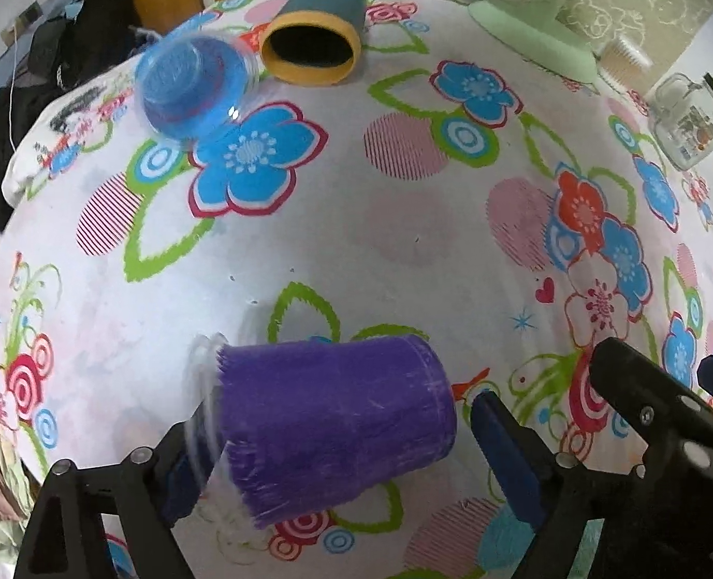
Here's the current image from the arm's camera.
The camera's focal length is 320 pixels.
If I'm looking through this camera, how far away is the blue cup near (192, 86)?

About 16 cm from the camera.

If I'm looking through this camera, how far away is the purple plastic cup near (332, 422)?

About 8 cm from the camera.

If I'm looking through this camera, how far away is the surface at (199, 484)?

About 8 cm from the camera.

If I'm looking through this camera, how far away is the surface at (202, 511)?

About 12 cm from the camera.

If I'm looking through this camera, how far away is the surface at (598, 218)?

About 18 cm from the camera.

If I'm looking through this camera, how far away is the surface at (139, 294)?

About 15 cm from the camera.

Where along the depth axis is the surface at (295, 117), counting from the camera?

Depth: 18 cm.

